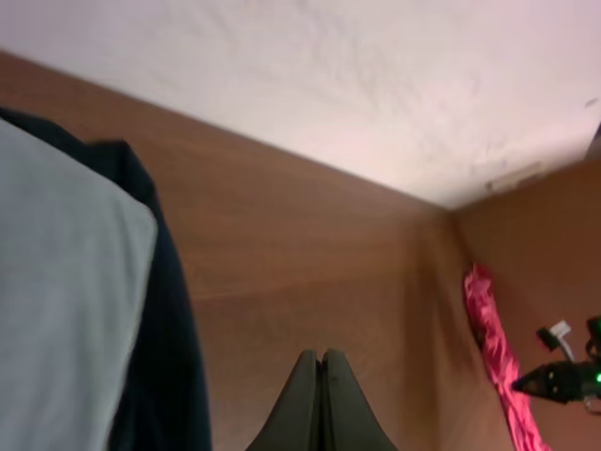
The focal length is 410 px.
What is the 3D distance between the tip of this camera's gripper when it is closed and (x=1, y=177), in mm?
102

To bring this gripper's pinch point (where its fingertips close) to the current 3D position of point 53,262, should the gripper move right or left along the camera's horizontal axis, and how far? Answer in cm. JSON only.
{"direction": "left", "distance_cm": 7.7}

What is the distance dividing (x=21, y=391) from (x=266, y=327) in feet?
0.696

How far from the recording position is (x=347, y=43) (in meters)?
0.280

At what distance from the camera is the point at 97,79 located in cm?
26.3

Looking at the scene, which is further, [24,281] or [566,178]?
[566,178]

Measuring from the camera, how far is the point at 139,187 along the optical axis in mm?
193

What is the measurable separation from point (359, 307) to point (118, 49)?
0.338 meters

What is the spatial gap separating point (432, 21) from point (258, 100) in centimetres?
14.1

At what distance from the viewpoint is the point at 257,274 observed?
0.329 meters

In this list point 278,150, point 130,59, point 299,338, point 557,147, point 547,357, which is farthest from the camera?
point 547,357

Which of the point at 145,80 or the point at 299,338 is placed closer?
the point at 145,80

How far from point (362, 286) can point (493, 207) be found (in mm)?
822

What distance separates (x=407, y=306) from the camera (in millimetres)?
581

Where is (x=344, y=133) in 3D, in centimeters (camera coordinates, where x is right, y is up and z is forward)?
(4.6, 9.3, 41.0)

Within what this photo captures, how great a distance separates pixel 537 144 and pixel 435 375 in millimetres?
430

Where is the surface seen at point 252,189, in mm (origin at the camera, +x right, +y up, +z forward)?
(-42, 32, 367)

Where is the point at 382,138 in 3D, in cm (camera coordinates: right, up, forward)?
(9.1, 9.6, 44.7)

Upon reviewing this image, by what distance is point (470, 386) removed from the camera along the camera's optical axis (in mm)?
699

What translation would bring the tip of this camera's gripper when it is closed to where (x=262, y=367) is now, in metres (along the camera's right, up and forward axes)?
(-0.032, -0.068, 0.200)

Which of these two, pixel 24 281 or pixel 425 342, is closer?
pixel 24 281

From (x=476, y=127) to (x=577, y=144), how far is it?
1.434ft

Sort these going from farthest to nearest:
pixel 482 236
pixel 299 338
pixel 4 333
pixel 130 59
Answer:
pixel 482 236, pixel 299 338, pixel 130 59, pixel 4 333

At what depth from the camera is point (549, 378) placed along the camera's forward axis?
662 mm

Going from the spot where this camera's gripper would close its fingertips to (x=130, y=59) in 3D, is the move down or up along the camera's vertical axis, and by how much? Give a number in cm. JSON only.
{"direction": "up", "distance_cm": 13.6}

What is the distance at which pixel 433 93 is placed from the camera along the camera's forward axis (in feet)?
1.247

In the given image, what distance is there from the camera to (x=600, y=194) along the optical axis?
3.277 ft
